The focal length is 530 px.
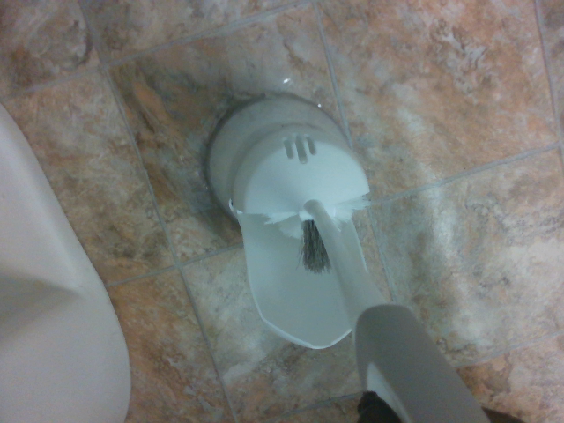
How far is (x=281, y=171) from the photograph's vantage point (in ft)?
1.116

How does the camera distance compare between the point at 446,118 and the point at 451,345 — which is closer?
the point at 446,118

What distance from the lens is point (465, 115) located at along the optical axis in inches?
20.22

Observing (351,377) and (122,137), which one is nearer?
(122,137)

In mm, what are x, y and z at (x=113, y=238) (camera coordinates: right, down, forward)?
(-166, 32, 524)

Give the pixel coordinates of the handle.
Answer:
[352,280]

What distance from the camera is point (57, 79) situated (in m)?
0.486

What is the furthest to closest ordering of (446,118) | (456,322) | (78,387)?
1. (456,322)
2. (446,118)
3. (78,387)

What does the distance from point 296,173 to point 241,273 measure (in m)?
0.226

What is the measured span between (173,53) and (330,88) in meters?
0.147

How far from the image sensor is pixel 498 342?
1.869ft

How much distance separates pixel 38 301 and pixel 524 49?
502mm

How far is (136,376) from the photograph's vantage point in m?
0.561

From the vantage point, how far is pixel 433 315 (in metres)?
0.559

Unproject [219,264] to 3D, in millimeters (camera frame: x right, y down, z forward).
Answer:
(-64, 60, 537)

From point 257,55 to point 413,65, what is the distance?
5.70 inches

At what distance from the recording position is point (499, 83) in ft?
1.670

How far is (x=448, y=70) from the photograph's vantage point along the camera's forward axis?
0.503 m
